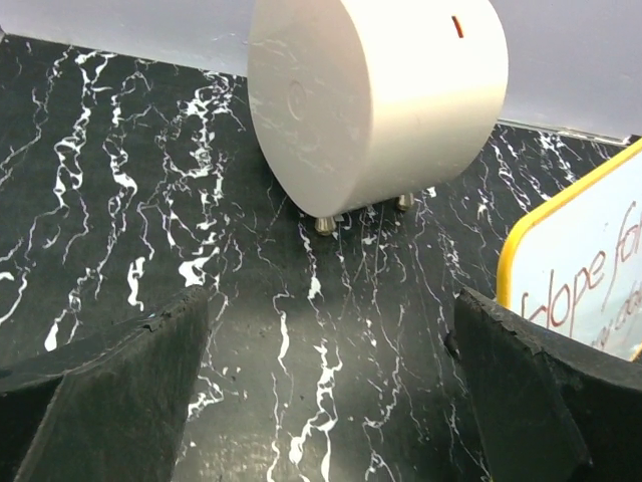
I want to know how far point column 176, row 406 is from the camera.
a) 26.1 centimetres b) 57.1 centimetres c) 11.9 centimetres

c

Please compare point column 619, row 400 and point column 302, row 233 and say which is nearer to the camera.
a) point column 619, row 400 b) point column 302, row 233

a

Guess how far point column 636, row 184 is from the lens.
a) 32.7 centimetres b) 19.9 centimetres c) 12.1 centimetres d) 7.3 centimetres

a

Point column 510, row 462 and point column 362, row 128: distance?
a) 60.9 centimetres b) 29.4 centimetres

b

